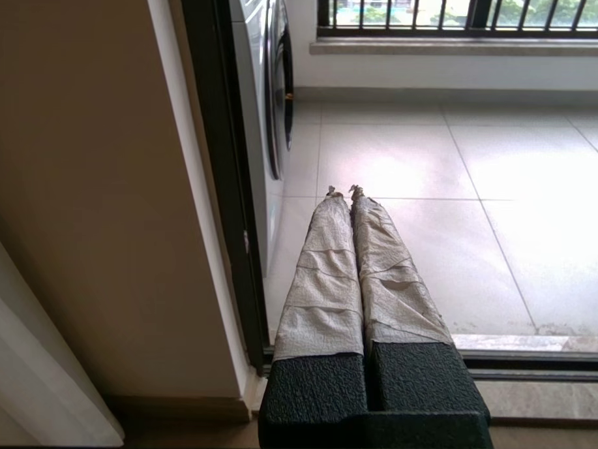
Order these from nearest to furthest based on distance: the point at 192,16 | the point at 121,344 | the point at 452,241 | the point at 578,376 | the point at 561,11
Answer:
the point at 192,16, the point at 121,344, the point at 578,376, the point at 452,241, the point at 561,11

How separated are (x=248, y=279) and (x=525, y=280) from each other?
88.2 centimetres

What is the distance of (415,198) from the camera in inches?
57.63

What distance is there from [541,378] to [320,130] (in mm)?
1228

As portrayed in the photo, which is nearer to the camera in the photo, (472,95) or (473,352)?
(473,352)

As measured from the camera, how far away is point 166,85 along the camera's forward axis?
1.293 feet

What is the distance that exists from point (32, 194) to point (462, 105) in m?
1.868

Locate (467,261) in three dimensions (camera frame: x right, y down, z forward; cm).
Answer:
(50.4, 11.0, 125.0)

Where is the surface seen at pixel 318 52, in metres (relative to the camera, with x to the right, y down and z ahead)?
(0.090, -0.764, 1.897)

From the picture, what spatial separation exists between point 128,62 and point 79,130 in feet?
0.290

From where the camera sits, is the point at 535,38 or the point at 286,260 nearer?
the point at 286,260

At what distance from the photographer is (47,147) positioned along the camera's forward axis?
0.423m

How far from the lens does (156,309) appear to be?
60.4cm

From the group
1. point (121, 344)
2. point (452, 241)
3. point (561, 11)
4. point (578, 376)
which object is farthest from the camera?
point (561, 11)

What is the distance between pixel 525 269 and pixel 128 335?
1094mm

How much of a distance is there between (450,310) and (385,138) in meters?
0.858

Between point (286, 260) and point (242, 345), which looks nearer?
point (242, 345)

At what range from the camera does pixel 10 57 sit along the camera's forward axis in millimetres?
366

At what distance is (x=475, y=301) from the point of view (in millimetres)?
1140

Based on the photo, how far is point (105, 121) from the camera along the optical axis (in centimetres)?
41.1

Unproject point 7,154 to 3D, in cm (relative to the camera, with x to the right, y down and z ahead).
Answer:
(-28.5, -6.8, 42.4)

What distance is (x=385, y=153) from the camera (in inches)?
65.59

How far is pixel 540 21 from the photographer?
1.961m
